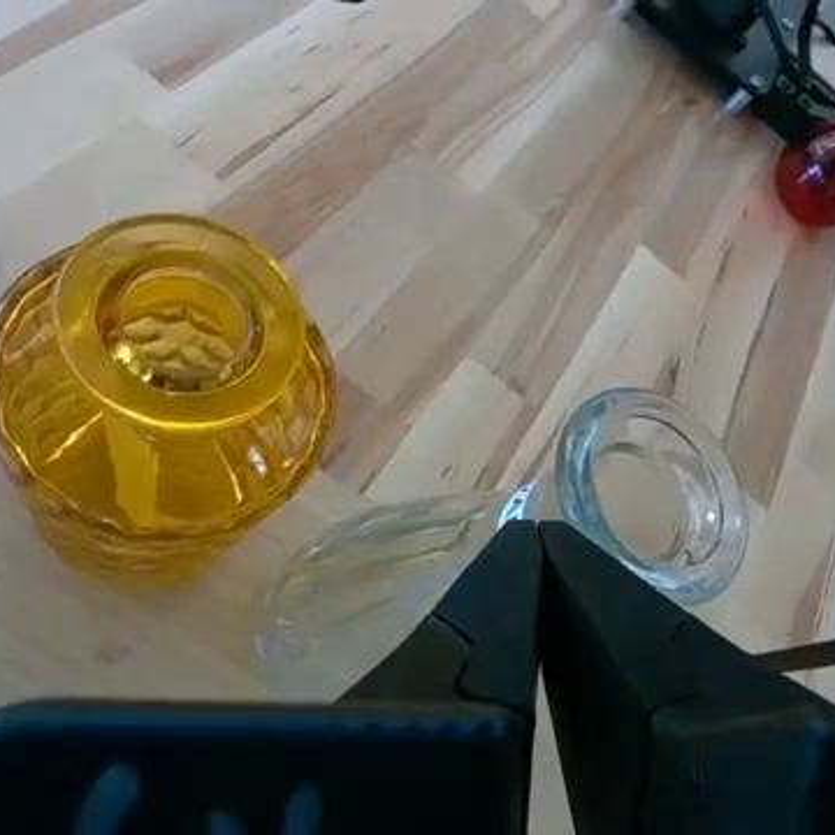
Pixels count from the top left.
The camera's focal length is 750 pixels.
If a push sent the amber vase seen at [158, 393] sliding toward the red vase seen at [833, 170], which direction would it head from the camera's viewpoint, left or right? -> right
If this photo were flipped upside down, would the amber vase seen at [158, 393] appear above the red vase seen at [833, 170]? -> yes
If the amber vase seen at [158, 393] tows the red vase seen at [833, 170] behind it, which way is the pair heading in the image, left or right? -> left
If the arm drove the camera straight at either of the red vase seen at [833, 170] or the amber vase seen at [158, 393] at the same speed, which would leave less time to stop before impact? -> the amber vase
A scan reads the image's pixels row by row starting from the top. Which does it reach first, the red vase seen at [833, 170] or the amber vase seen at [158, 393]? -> the red vase
